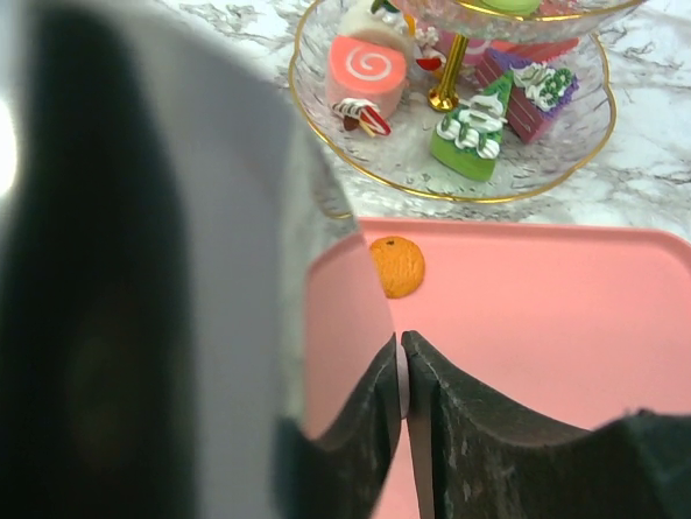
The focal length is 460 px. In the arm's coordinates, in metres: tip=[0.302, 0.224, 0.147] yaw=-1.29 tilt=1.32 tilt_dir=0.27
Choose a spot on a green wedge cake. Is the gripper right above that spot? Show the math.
Green wedge cake: pixel (466, 139)
Going straight down, the gripper lands at: (332, 414)
Offset right in the image ≈ 0.088 m
Offset up in the image ≈ 0.169 m
Image right, in the arm's axes = (cos(yaw), sin(yaw)) = (cos(-1.29), sin(-1.29)) = (0.277, -0.961)
Image up, in the arm's axes = (-sin(yaw), cos(yaw)) = (0.961, 0.277)
Move = offset right × image right + offset up × image up = 0.088 × (0.277, -0.961) + 0.169 × (0.961, 0.277) = (0.187, -0.038) m
Target = tip + move = (0.302, 0.224) + (0.187, -0.038) = (0.489, 0.186) m
Distance to move = √(0.187² + (-0.038)²) = 0.191 m
Lined up (within 0.02 m)? 0.191 ≥ 0.02, so no
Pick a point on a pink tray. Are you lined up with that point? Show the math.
Pink tray: pixel (589, 323)
Going straight down, the gripper lands at: (332, 414)
Offset right in the image ≈ 0.165 m
Offset up in the image ≈ 0.056 m
Image right, in the arm's axes = (cos(yaw), sin(yaw)) = (cos(-1.29), sin(-1.29)) = (0.277, -0.961)
Image up, in the arm's axes = (-sin(yaw), cos(yaw)) = (0.961, 0.277)
Move = offset right × image right + offset up × image up = 0.165 × (0.277, -0.961) + 0.056 × (0.961, 0.277) = (0.100, -0.143) m
Target = tip + move = (0.302, 0.224) + (0.100, -0.143) = (0.402, 0.081) m
Distance to move = √(0.100² + (-0.143)²) = 0.174 m
Lined up (within 0.02 m)? 0.174 ≥ 0.02, so no
